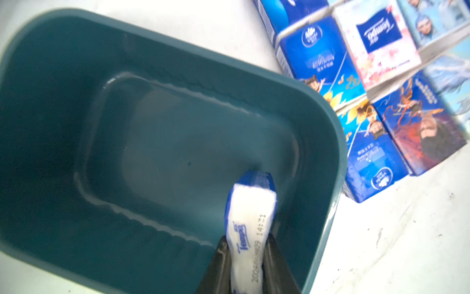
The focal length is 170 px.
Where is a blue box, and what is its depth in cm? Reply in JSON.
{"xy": [312, 55], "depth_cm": 13.4}
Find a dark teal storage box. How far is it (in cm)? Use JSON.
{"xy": [137, 119], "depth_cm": 16.3}
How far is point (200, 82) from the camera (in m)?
0.15
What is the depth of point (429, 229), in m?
0.17
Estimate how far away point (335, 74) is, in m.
0.13
